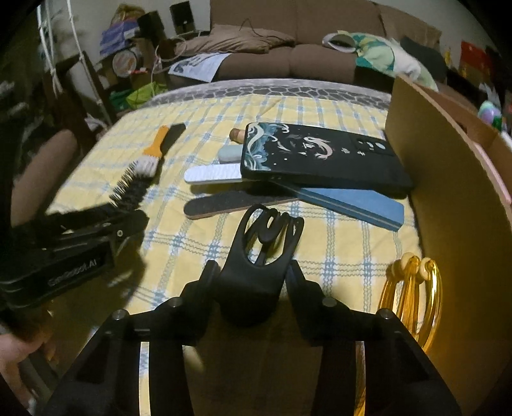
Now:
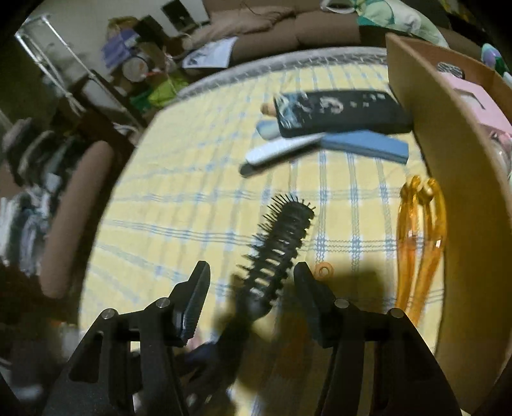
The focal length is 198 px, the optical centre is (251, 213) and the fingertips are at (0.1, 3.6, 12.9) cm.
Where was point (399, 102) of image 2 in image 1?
[396, 154]
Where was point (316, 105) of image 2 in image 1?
[297, 143]
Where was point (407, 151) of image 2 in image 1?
[402, 217]
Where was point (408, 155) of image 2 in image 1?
[402, 222]
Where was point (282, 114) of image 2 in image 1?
[249, 149]
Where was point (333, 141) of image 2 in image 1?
[311, 192]
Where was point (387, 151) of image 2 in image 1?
[378, 213]
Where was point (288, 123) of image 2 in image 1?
[253, 162]
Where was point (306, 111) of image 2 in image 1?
[282, 149]
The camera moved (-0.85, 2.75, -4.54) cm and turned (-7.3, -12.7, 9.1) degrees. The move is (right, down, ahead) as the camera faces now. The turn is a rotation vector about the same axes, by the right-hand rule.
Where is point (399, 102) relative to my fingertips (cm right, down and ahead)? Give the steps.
Same point in image 1: (396, 154)
Lens distortion: too large to triangulate
Estimated depth: about 16.0 cm
Right of the camera: about 18.0 cm
Down from the camera: about -13.4 cm
From the fingertips = (right, down, depth) - fingertips = (18.0, -13.4, 16.0) - (0.1, 3.6, 12.9) = (17.9, -17.0, 3.1) cm
If I closed now, would that point be between the fingertips? no
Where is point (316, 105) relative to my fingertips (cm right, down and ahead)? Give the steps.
Same point in image 1: (297, 143)
Lens distortion: too large to triangulate
Estimated depth: about 17.4 cm
Right of the camera: about 6.7 cm
Down from the camera: about -11.1 cm
From the fingertips = (right, down, depth) - fingertips = (6.7, -11.1, 17.4) - (0.1, 3.6, 12.9) = (6.6, -14.7, 4.5) cm
If I closed now, would that point be between the fingertips? no
